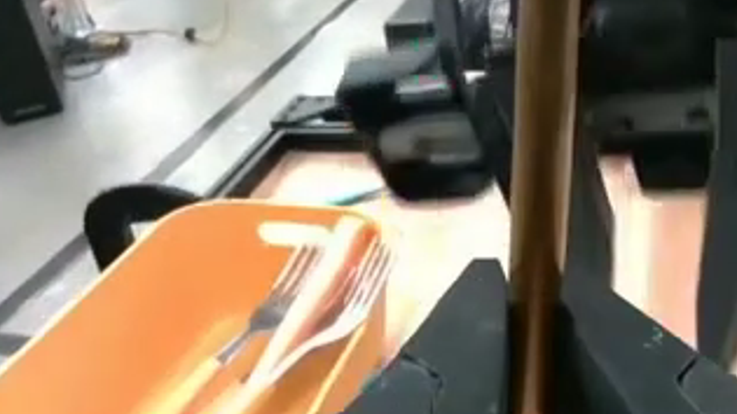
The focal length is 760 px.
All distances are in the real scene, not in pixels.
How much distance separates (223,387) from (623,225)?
0.286 meters

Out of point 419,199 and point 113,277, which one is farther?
point 113,277

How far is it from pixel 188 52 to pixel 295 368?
3.615m

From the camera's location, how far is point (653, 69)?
199 millimetres

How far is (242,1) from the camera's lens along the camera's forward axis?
449.1 cm

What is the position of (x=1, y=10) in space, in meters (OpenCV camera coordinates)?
(-1.460, -0.793, 3.182)

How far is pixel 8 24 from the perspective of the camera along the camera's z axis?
3.209 m

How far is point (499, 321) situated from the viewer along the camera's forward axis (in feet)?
0.273

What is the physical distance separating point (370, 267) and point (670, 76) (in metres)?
0.241

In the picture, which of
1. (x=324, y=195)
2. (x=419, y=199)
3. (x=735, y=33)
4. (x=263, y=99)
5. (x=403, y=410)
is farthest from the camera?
(x=263, y=99)

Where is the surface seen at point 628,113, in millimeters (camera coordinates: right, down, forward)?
(74, -27, 209)

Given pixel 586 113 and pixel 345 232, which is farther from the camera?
pixel 345 232

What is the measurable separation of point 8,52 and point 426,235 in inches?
124.87

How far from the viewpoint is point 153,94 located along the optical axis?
3.369m

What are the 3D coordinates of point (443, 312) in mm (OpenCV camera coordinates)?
(9, 12, 88)

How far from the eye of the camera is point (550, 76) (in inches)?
3.29

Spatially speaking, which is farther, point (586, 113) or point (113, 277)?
point (113, 277)

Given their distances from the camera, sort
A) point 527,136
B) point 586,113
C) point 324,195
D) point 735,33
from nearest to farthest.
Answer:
point 527,136, point 735,33, point 586,113, point 324,195

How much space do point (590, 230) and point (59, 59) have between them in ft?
12.208

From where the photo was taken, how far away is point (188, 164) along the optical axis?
107.47 inches

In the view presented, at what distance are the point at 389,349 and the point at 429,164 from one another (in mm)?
231

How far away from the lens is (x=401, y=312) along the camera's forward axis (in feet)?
1.586

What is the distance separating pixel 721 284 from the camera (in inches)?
6.05
